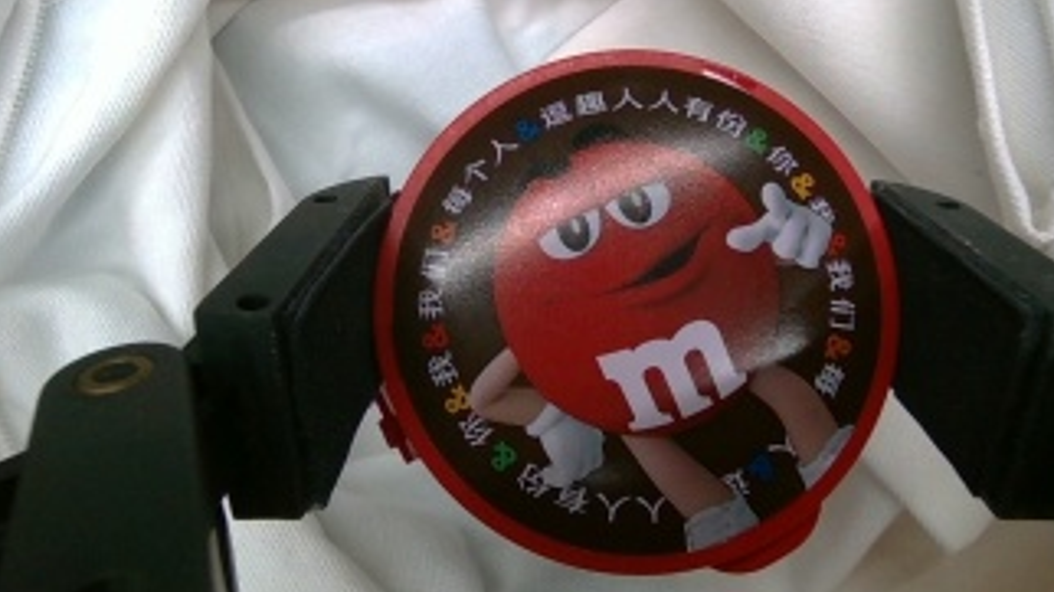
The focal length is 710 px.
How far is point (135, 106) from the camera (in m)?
0.147
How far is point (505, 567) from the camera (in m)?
0.142
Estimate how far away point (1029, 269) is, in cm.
7.5
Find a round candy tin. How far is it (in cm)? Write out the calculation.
Location: (636, 282)
Edges: (378, 312), (895, 312)
Apparent span = 895 - 378 = 517 px
Actual span: about 5.8 cm
Depth = focal length * actual span / apparent span = 710 * 5.8 / 517 = 8.0 cm
